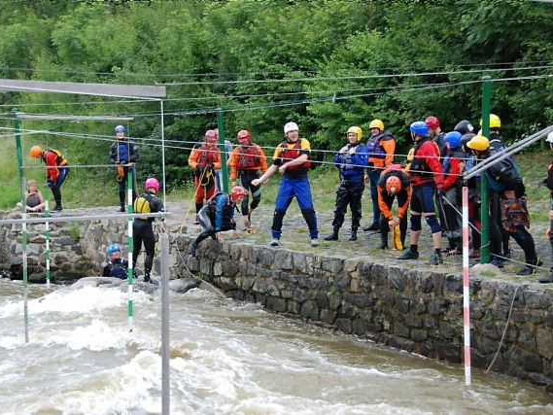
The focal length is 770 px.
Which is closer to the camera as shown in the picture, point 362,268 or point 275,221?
point 362,268

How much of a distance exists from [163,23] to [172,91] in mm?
6979

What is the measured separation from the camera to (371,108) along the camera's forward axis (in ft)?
62.4

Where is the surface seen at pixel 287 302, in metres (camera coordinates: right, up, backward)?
(0.16, -1.41, -11.34)

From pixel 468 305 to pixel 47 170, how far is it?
1164 centimetres

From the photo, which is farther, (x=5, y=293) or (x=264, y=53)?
(x=264, y=53)

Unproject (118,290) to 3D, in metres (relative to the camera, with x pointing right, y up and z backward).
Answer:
(-2.65, -1.38, -12.80)

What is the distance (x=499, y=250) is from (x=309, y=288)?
2858mm

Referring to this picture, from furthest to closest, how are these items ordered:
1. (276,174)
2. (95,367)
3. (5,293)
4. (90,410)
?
(276,174) → (5,293) → (95,367) → (90,410)

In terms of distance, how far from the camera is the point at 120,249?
1490cm

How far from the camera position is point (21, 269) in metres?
17.5

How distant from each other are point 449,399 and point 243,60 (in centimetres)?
1667

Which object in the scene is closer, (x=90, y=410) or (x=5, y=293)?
(x=90, y=410)

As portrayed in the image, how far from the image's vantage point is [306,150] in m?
11.3

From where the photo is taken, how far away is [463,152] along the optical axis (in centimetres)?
1001

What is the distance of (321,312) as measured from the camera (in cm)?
1068

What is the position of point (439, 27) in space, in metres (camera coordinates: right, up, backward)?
(3.77, 4.15, -17.67)

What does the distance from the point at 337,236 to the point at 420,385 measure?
4.25 metres

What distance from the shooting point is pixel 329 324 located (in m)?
10.5

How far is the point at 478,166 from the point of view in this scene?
329 inches

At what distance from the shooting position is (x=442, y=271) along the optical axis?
8936 mm

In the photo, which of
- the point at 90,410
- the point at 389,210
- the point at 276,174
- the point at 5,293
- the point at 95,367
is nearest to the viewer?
the point at 90,410

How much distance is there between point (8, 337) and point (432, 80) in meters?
11.9
